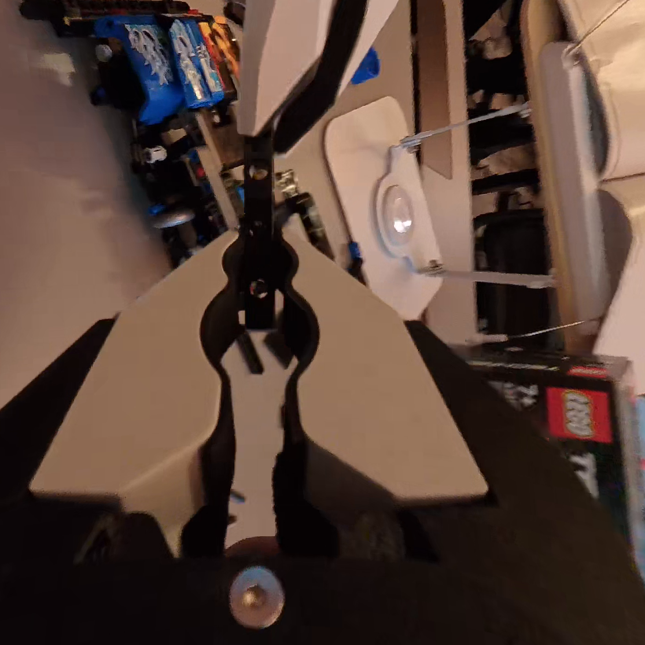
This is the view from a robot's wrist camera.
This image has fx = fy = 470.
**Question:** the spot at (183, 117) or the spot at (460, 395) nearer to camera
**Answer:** spot at (460, 395)

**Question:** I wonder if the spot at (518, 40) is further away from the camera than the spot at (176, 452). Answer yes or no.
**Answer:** yes

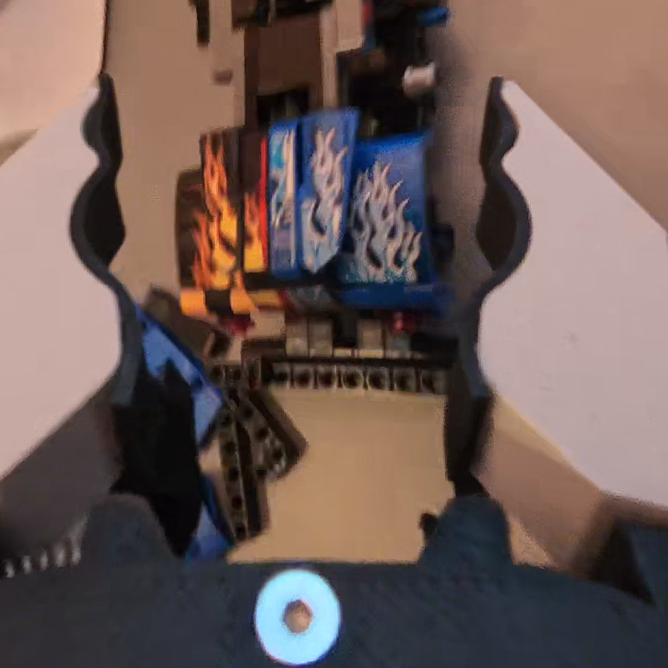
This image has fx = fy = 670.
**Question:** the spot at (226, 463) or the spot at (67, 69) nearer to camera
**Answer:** spot at (226, 463)

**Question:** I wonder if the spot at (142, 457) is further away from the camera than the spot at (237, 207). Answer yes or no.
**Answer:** yes

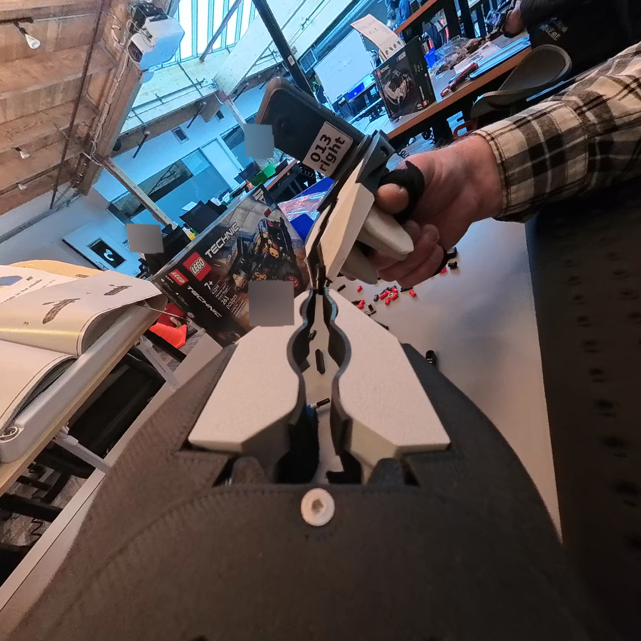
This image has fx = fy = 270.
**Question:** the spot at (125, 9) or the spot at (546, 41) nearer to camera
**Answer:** spot at (546, 41)

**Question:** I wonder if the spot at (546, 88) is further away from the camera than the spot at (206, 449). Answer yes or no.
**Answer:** yes

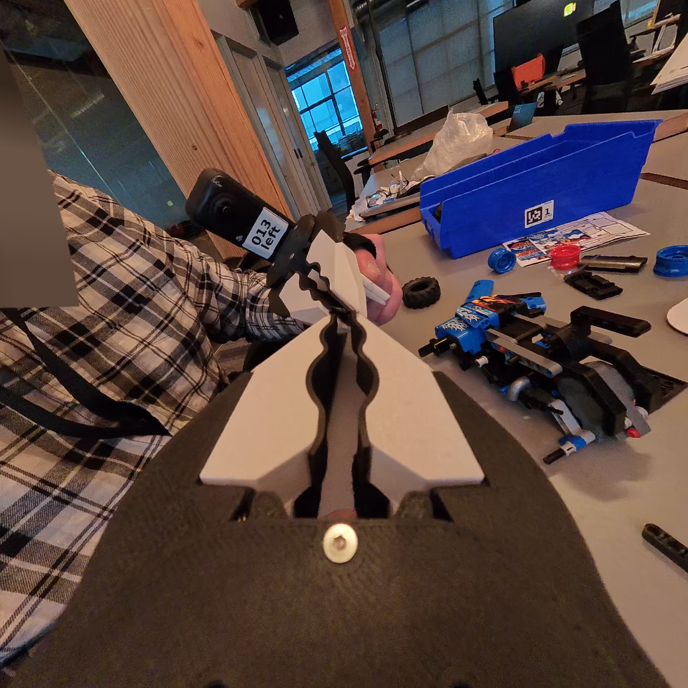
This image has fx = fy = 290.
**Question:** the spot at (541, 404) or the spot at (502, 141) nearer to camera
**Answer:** spot at (541, 404)

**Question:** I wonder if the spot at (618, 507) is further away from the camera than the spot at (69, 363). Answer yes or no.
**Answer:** no

